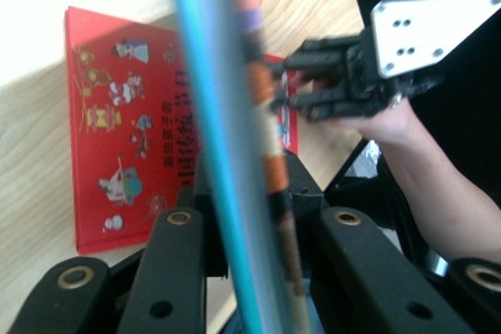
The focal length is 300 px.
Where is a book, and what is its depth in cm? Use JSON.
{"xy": [135, 138], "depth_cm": 23.4}
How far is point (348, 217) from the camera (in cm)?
7.7
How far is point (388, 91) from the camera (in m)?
0.24
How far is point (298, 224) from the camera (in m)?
0.08
